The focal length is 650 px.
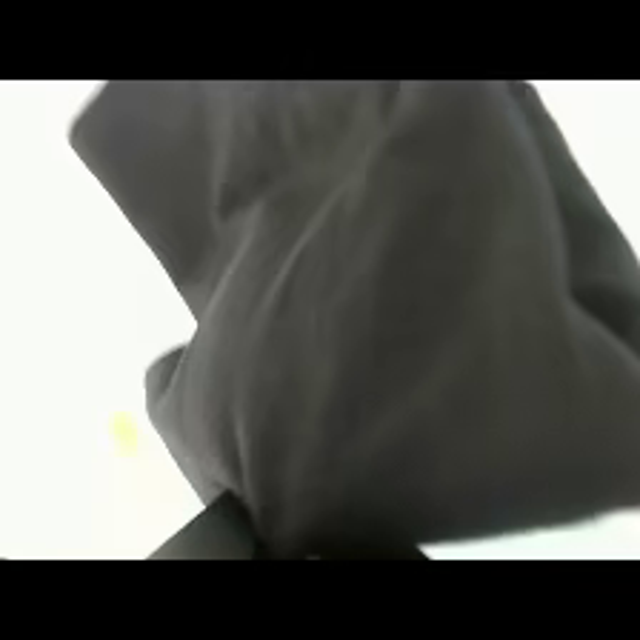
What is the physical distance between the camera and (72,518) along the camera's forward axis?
473mm

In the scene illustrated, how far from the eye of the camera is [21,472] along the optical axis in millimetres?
466

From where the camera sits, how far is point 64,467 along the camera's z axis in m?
0.467

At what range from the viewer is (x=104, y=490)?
46.9cm

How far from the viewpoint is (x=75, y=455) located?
465 millimetres

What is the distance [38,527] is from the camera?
0.474m

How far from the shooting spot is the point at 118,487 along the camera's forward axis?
1.531 ft
